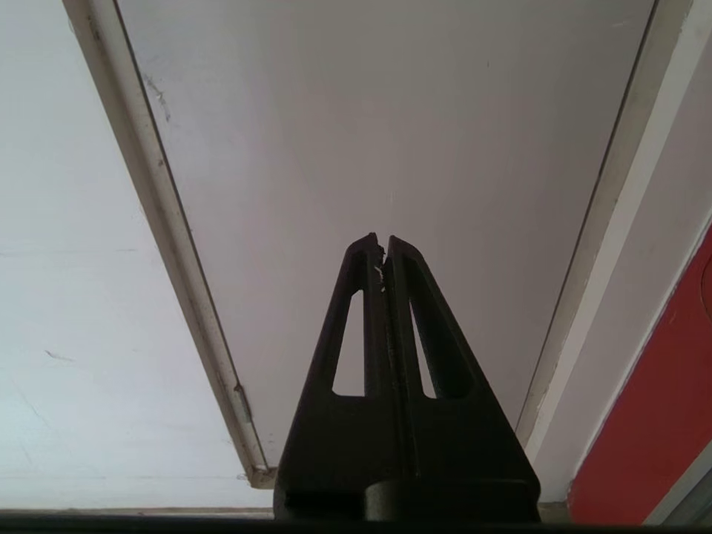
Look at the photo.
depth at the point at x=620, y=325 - 691 millimetres
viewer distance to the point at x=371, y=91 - 513 millimetres
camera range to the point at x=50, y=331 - 711 millimetres
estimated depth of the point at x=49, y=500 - 1097 millimetres
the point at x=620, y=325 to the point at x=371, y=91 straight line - 479 millimetres
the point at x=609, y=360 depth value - 742 millimetres
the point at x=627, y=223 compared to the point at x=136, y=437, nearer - the point at x=627, y=223
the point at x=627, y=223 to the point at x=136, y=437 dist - 894 millimetres
